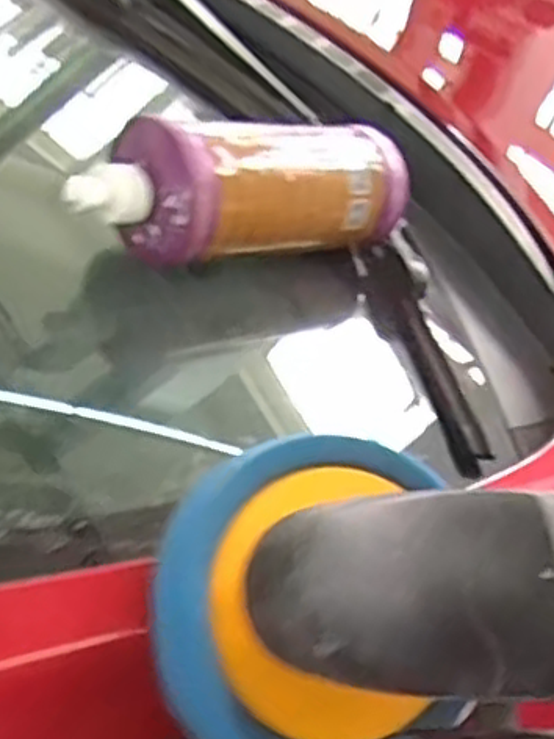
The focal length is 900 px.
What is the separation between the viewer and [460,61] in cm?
184.4

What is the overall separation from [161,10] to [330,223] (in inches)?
20.28

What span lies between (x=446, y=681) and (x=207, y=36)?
2.769 feet

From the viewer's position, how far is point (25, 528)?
390mm

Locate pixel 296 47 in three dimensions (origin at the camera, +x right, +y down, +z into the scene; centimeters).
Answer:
(2.5, -31.3, 99.5)

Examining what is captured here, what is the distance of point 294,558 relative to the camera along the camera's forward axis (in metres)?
0.265

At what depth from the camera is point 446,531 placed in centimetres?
30.0

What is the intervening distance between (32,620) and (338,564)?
5.66 inches

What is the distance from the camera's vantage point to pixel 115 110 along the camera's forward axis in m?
2.086

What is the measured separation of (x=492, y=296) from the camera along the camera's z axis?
28.55 inches

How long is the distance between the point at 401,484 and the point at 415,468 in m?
0.010

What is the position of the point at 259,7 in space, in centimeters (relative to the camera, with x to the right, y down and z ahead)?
(-1.2, -36.7, 105.0)

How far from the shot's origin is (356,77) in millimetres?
935

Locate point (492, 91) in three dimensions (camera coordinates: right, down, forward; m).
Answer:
(0.427, -0.528, 1.865)

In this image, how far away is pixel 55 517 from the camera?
1.311 ft

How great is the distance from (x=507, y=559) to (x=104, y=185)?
336 millimetres

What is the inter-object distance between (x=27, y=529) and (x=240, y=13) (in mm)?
794

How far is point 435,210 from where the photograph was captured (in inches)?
32.02
